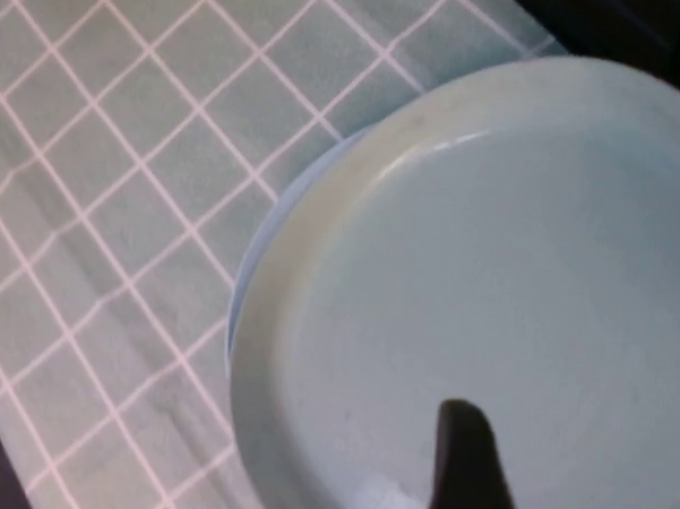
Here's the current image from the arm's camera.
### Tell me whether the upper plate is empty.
Yes, the upper plate is empty.

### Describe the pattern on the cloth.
A grid of pale crossing lines

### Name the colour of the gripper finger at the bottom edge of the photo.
The gripper finger is black.

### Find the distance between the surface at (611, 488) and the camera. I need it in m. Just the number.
0.252

